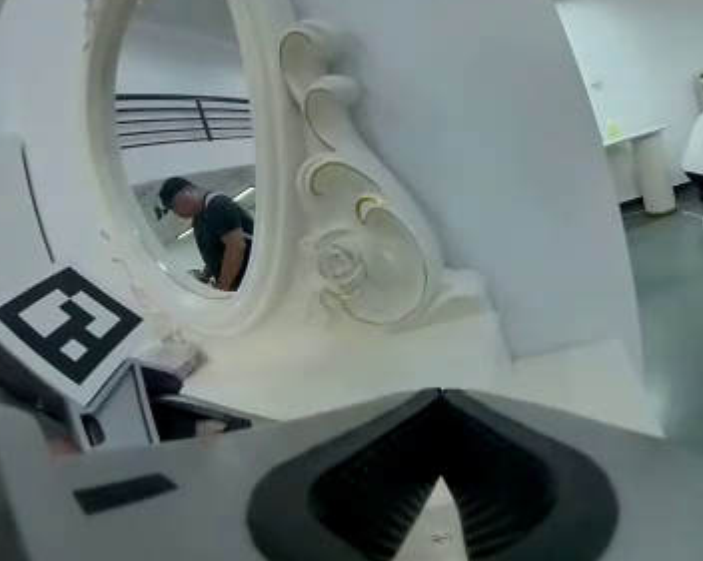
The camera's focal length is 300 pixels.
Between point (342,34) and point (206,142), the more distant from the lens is point (206,142).
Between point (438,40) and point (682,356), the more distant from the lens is point (682,356).
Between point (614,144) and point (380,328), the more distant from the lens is point (614,144).
